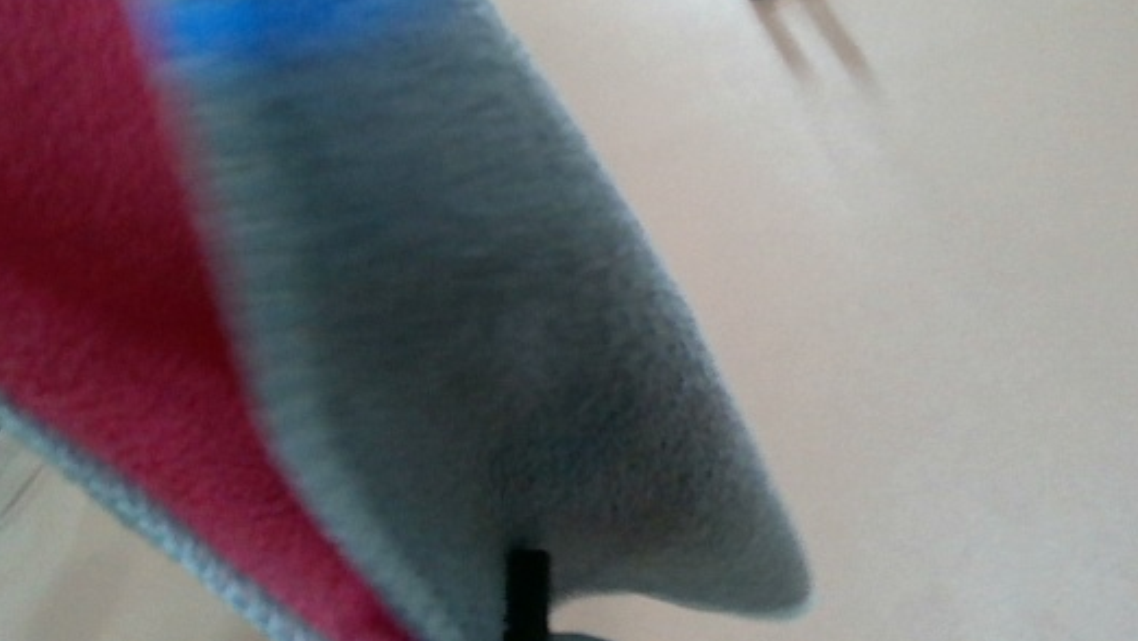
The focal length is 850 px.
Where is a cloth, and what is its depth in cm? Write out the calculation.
Position in the image: (273, 240)
Edges: (2, 409), (519, 53)
Apparent size = √((519 - 2)² + (409 - 53)²) = 628 px
Actual size ≈ 7.1 cm
Depth = focal length × actual size / apparent size = 850 × 7.1 / 628 = 9.6 cm
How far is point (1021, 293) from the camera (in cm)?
44.4
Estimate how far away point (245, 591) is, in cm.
10.4
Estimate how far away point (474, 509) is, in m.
0.13
